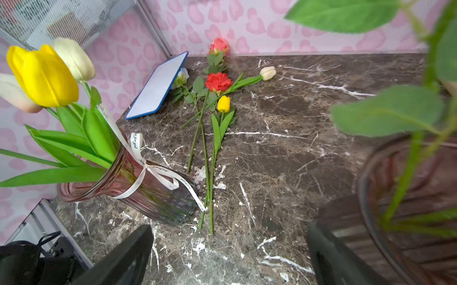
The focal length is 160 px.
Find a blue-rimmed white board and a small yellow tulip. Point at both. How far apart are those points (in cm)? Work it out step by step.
Blue-rimmed white board: pixel (158, 86), depth ≈ 61.4 cm
Small yellow tulip: pixel (223, 104), depth ≈ 44.6 cm
Difference in the image plane ≈ 27.4 cm
Depth difference = 61.4 − 44.6 = 16.8 cm
Total distance = √(difference in the image plane² + depth difference²) = √(27.4² + 16.8²) = 32.1 cm
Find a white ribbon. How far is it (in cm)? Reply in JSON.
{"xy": [136, 145], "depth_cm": 20.1}
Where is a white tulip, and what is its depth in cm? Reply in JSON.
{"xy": [267, 73], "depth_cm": 46.8}
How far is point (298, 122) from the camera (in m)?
0.382
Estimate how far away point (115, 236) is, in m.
0.387
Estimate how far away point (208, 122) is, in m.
0.477
